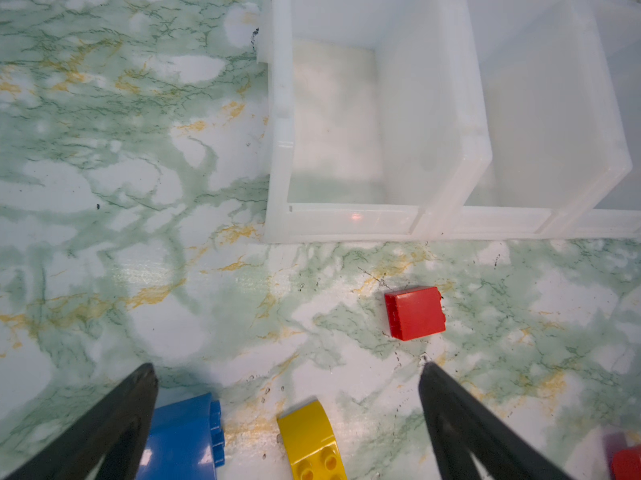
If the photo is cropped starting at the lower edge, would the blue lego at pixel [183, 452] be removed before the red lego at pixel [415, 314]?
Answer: yes
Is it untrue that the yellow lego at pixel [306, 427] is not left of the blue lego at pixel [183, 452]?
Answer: no
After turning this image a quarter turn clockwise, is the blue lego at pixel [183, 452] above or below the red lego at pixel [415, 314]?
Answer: above
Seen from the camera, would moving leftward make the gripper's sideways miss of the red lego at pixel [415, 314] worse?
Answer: yes
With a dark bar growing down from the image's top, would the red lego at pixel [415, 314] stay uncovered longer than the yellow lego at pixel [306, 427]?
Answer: no
